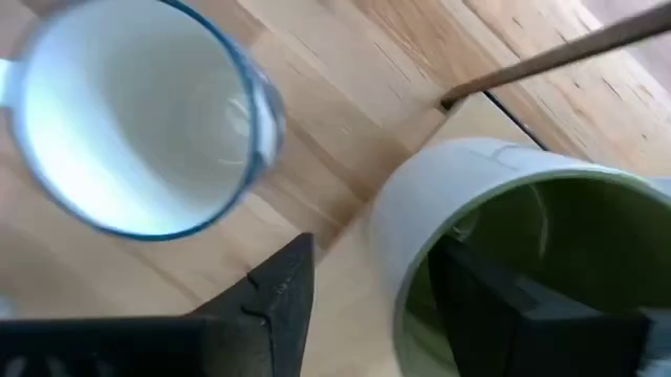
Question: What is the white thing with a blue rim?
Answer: It is a mug.

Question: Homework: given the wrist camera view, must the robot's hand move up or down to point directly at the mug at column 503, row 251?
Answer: down

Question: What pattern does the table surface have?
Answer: It has light brown wood grain with visible seams between the pieces.

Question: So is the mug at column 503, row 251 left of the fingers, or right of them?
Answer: right

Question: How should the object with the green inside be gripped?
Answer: Close the jaws gently on its wall, with one finger inside and one outside, and keep it steady while lifting.

